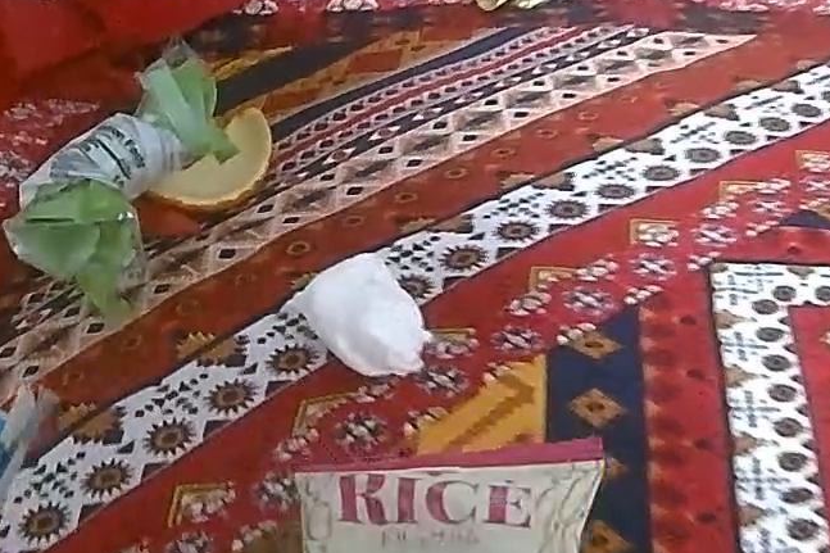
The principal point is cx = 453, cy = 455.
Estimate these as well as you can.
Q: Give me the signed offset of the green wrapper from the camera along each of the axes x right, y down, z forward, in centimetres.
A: [-12.8, -7.1, 31.7]
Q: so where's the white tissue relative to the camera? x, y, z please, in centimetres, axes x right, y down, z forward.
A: [-2.8, -1.9, 28.9]
